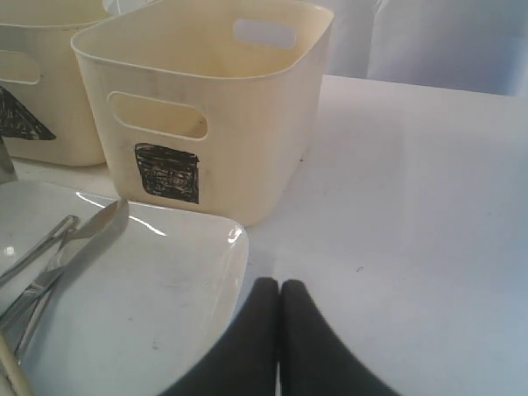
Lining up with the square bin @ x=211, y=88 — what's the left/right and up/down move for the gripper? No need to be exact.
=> Correction is 4cm to the left and 4cm up.
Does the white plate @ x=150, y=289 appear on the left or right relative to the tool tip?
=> Left, judging by the image.
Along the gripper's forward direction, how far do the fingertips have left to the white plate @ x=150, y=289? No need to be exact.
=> About 18cm.
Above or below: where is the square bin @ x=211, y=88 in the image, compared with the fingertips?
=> In the image, the square bin @ x=211, y=88 is above the fingertips.
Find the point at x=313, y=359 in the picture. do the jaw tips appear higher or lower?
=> In the picture, the jaw tips appear higher than the point at x=313, y=359.
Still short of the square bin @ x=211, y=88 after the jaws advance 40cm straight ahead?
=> No.
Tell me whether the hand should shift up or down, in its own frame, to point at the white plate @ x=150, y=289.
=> Go down.
